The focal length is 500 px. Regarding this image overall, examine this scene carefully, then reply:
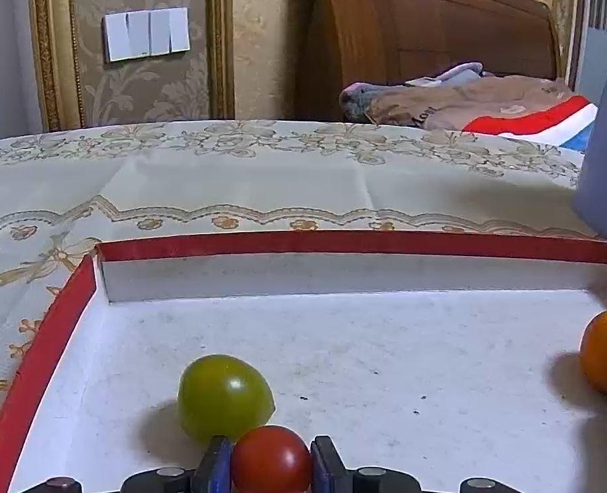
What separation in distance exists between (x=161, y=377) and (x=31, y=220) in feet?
0.707

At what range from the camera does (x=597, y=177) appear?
0.376 m

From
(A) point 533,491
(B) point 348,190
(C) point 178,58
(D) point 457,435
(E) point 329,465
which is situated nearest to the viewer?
(E) point 329,465

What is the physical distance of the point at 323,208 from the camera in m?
0.364

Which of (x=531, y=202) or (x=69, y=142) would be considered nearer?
(x=531, y=202)

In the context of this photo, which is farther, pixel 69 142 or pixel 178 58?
pixel 178 58

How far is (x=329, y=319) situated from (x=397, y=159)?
0.272 meters

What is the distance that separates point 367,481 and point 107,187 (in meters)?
0.335

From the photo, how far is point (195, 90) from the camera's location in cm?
96.8

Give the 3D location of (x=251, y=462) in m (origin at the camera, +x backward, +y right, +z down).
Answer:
(-0.127, -0.014, 0.059)

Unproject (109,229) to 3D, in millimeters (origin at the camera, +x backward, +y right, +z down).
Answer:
(-315, -128, -14)

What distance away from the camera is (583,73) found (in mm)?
2978

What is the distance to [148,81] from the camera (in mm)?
883

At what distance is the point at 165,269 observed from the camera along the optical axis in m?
0.240

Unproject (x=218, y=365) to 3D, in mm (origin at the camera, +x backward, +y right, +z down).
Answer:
(-165, -29, 40)

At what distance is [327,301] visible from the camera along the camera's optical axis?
254 mm

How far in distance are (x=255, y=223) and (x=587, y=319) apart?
0.220m

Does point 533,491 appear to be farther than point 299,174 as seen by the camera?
No

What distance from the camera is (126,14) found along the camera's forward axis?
2.594ft

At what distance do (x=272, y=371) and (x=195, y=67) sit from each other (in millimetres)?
875

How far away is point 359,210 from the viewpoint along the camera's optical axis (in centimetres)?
36.5

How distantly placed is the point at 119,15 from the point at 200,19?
17.9cm

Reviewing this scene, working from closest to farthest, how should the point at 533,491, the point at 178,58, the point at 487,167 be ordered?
the point at 533,491
the point at 487,167
the point at 178,58
